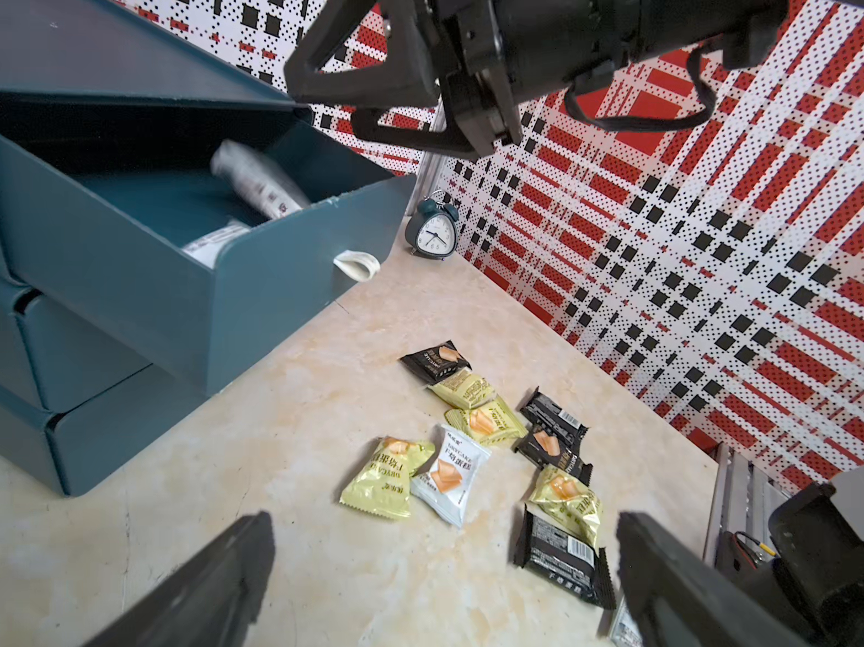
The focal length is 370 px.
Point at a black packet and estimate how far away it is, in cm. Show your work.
Location: (559, 557)
Edges: (557, 584), (579, 540)
Size in the image = √((579 − 557)² + (584 − 540)²) = 49 px
True size ≈ 4.2 cm
Depth = focal length × true size / size in the image = 370 × 4.2 / 49 = 31.7 cm
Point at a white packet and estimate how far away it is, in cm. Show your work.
Location: (441, 486)
Edges: (433, 509), (471, 438)
Size in the image = √((471 − 433)² + (509 − 438)²) = 81 px
True size ≈ 7.5 cm
Depth = focal length × true size / size in the image = 370 × 7.5 / 81 = 34.3 cm
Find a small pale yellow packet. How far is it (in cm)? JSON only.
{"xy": [375, 493], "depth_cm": 29.4}
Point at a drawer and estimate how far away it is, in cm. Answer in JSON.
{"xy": [3, 328], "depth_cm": 16.3}
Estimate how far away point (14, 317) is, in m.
0.16
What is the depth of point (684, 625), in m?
0.07
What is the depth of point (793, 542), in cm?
29.7
